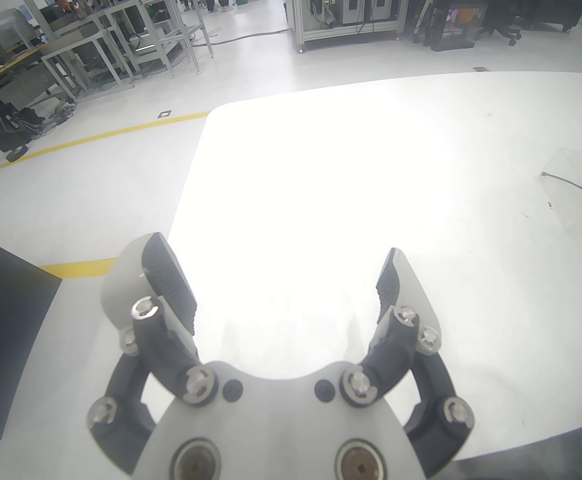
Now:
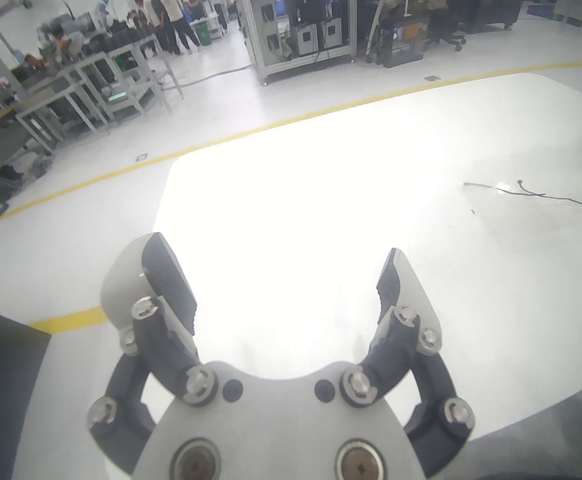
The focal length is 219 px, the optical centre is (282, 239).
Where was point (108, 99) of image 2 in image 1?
[135, 49]
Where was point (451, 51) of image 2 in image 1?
[504, 44]
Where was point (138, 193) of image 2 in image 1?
[159, 151]
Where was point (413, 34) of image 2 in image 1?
[467, 19]
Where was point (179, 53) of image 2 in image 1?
[213, 10]
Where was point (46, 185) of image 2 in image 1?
[66, 132]
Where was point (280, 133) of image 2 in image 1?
[332, 92]
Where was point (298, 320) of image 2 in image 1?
[353, 291]
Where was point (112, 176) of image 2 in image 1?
[133, 130]
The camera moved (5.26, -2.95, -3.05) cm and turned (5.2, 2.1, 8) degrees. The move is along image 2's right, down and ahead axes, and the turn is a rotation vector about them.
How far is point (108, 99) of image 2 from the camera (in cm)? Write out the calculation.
Match in image 1: (135, 49)
Lens distortion: too large to triangulate
Depth by eye ~ 284.0 cm
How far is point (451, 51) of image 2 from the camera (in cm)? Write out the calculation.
Match in image 1: (504, 44)
Lens distortion: too large to triangulate
Depth by eye ~ 235.7 cm
